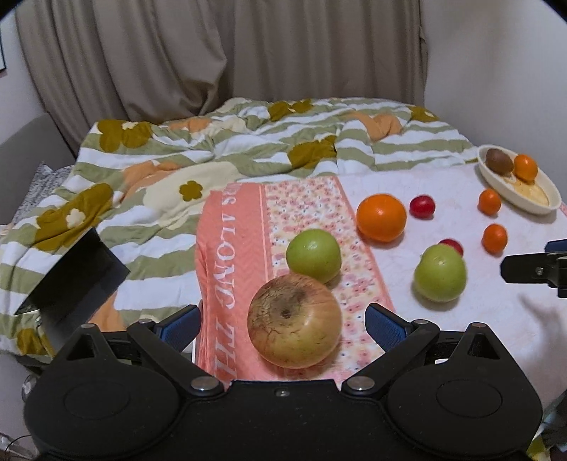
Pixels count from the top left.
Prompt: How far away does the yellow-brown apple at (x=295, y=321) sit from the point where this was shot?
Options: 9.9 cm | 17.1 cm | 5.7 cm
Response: 17.1 cm

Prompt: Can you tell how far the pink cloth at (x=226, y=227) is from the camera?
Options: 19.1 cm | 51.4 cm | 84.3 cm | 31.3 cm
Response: 31.3 cm

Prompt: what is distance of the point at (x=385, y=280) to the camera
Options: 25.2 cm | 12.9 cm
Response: 25.2 cm

